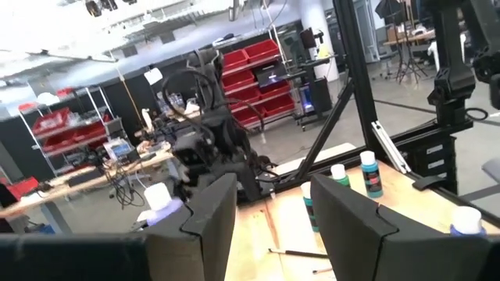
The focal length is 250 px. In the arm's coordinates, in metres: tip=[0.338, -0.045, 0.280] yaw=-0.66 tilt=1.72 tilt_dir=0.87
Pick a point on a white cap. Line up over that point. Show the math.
White cap: pixel (467, 225)
Going straight down, the gripper lands: below the image
Gap right in the image ≈ 0.197 m
Gap up in the image ≈ 0.167 m
Image right, in the arm's axes = (cos(yaw), sin(yaw)) = (cos(-0.66), sin(-0.66)) = (0.790, -0.613)
Image up, in the arm's axes = (-sin(yaw), cos(yaw)) = (0.613, 0.790)
Move = gap right × image right + gap up × image up = 0.197 × (0.790, -0.613) + 0.167 × (0.613, 0.790) = (0.258, 0.011) m
Goal = tip + move = (0.338, -0.045) + (0.258, 0.011) = (0.596, -0.034) m
Length of the move = √(0.258² + 0.011²) = 0.258 m
Lined up before moving (within 0.02 m)? 0.258 ≥ 0.02, so no
